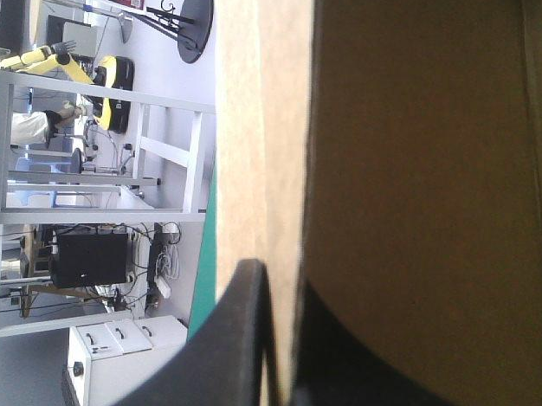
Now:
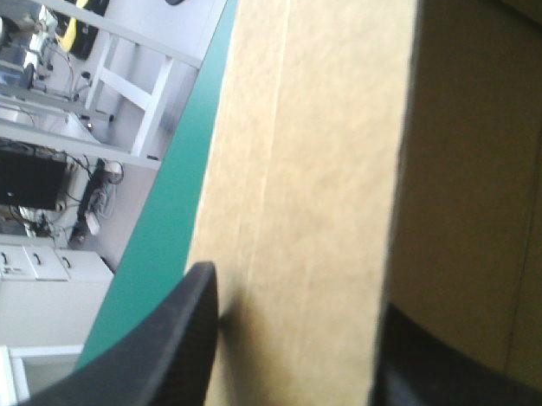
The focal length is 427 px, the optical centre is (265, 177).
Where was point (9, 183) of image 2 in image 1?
[80, 265]
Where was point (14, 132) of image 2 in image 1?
[75, 216]
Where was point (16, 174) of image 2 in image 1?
[85, 255]
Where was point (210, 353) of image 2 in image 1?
on the gripper
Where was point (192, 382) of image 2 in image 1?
on the gripper
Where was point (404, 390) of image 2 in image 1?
on the gripper
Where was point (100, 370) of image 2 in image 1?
on the gripper
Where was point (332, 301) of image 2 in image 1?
moved
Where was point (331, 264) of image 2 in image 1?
moved
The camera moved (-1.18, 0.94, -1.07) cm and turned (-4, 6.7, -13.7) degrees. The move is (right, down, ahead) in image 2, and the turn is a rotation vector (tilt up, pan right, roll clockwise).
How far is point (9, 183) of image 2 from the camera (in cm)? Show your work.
Match in image 1: (80, 265)
Lens distortion: small
Corrected for the turn = (80, 265) rotated by (4, -6.7, 13.7) degrees = (6, 184)
Parallax in x = 6 - 9 = -3 px, too small to triangulate
Depth by eye ~ 226.6 cm
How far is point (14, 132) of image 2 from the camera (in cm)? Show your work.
Match in image 1: (75, 216)
Lens distortion: small
Corrected for the turn = (75, 216) rotated by (4, -6.7, 13.7) degrees = (12, 133)
Parallax in x = 12 - 14 = -2 px, too small to triangulate
Depth by eye ~ 133.6 cm
